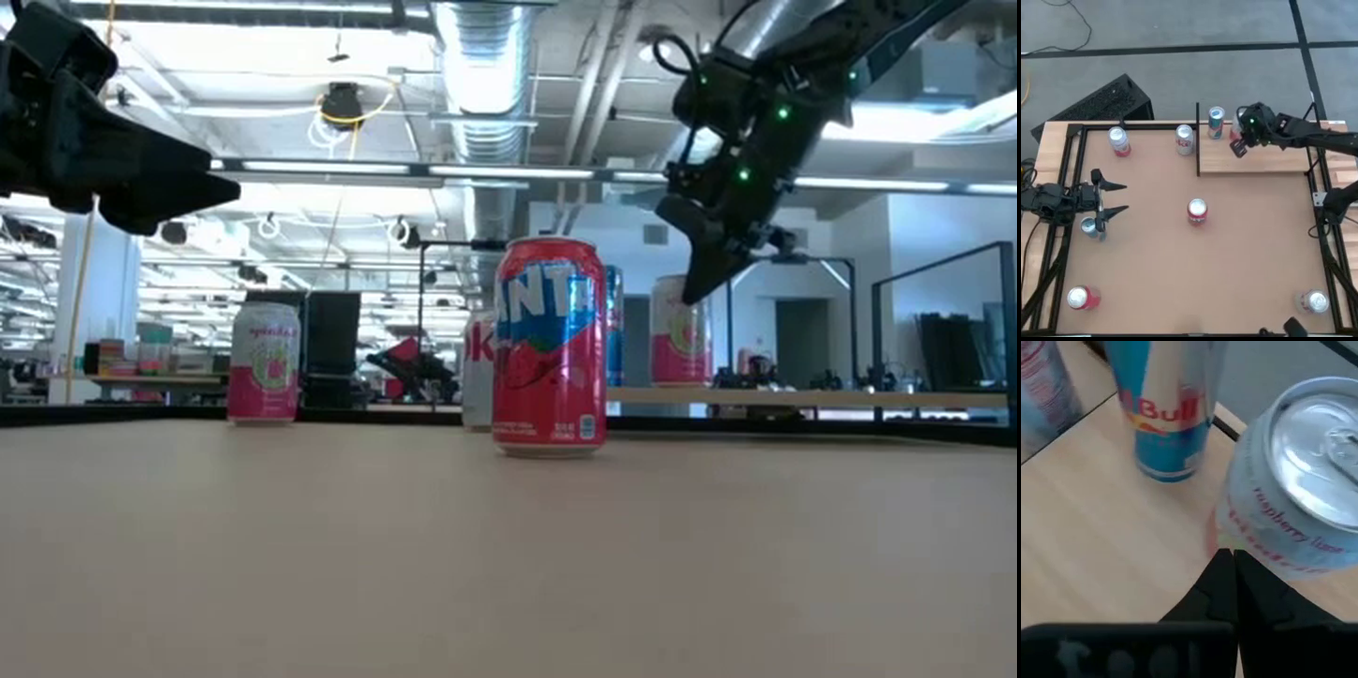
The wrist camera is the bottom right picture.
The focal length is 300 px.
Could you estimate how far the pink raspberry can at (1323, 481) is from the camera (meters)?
It's 0.088 m away.
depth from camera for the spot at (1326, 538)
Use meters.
The spot at (1326, 538) sits about 0.089 m away.
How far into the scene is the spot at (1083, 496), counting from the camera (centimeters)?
About 21.8 cm from the camera.
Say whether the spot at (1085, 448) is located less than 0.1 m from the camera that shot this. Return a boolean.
False
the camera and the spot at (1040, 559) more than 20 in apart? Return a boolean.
False
